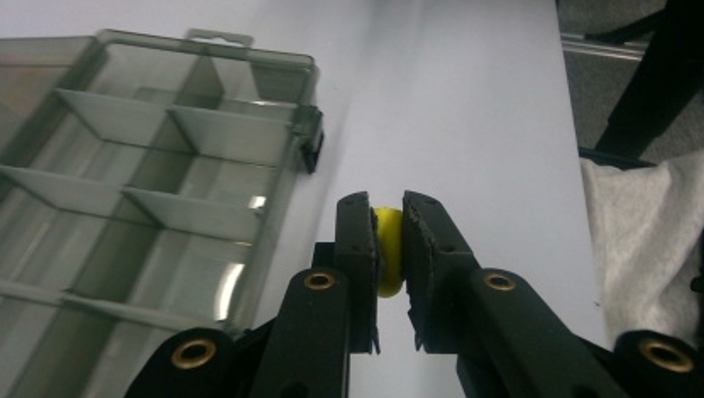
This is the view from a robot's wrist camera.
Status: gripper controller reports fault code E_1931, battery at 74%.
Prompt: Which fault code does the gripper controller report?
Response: E_1931

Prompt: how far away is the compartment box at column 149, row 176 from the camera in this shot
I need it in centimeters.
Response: That's 17.8 cm.

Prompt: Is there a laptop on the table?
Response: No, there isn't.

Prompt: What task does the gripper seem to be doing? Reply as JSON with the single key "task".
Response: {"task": "holding a small yellow object near an open compartment box, possibly to put it inside"}

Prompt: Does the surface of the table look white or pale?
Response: Yes, it does.

